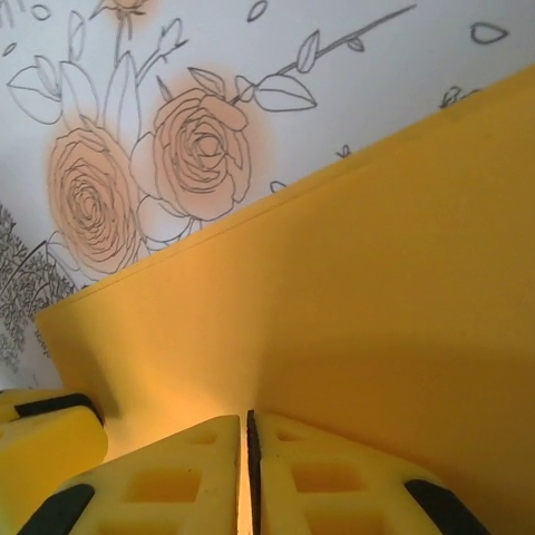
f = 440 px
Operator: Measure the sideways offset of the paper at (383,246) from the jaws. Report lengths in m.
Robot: right by 0.022m
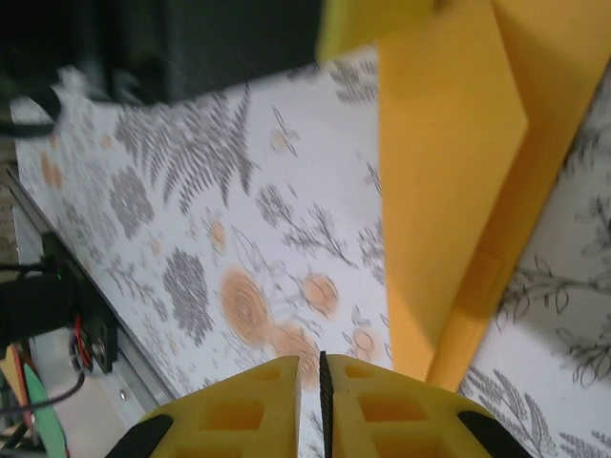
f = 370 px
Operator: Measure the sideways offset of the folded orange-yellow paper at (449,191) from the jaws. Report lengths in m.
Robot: right by 0.040m
